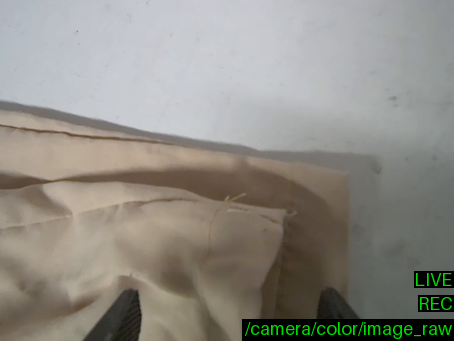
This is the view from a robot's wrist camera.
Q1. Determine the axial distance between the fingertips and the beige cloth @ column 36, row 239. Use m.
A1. 0.041

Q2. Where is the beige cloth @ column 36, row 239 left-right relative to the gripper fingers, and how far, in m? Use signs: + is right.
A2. -0.088

